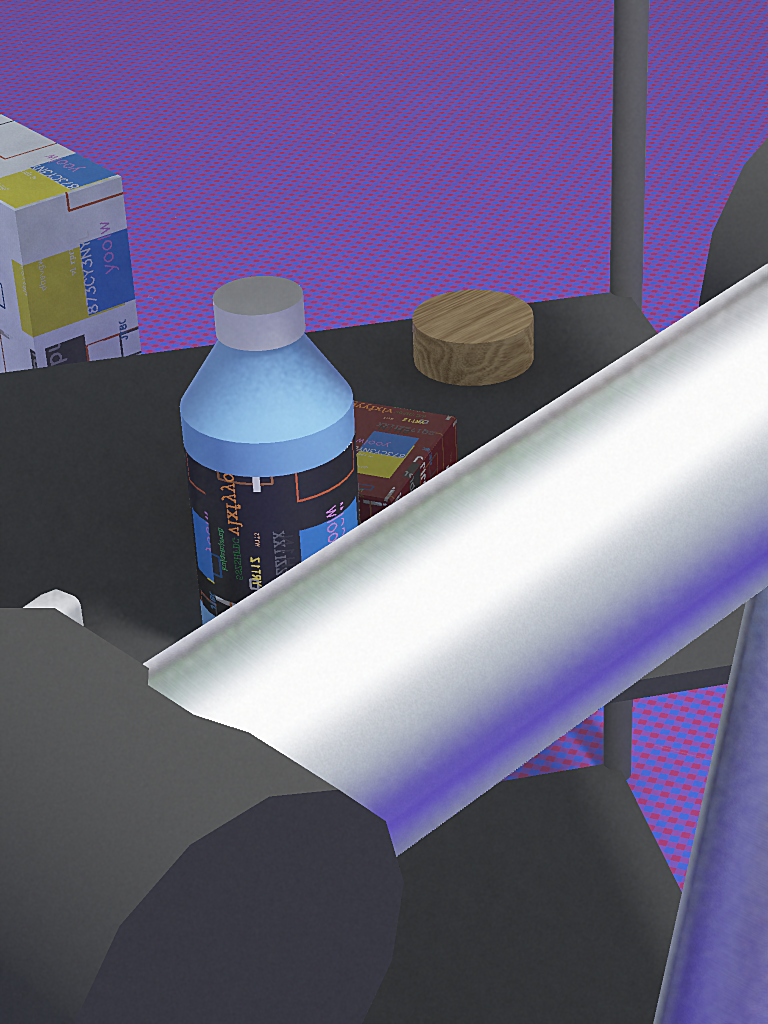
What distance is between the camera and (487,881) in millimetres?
1058

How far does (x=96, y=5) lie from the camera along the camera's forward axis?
2306 millimetres

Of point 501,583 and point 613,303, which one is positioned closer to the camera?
point 501,583

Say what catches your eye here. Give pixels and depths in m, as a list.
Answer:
- bottle [265, 445]: 0.697 m

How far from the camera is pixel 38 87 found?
6.865 feet

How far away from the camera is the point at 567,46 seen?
2.13 metres

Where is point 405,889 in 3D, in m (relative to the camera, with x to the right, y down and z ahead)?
(0.011, 0.188, 1.055)

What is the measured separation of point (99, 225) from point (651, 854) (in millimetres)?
416

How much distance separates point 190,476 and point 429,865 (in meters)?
0.41

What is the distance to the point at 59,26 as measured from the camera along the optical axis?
88.60 inches

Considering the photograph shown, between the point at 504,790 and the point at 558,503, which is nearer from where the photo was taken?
the point at 558,503

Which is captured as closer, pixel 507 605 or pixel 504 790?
pixel 507 605

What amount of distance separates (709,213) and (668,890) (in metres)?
0.85

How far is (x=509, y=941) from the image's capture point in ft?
3.35

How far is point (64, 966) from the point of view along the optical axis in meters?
0.37

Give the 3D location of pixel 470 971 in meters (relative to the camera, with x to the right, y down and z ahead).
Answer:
(0.041, 0.218, 1.004)

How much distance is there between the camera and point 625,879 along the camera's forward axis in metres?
1.05

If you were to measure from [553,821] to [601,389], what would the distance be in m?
0.65
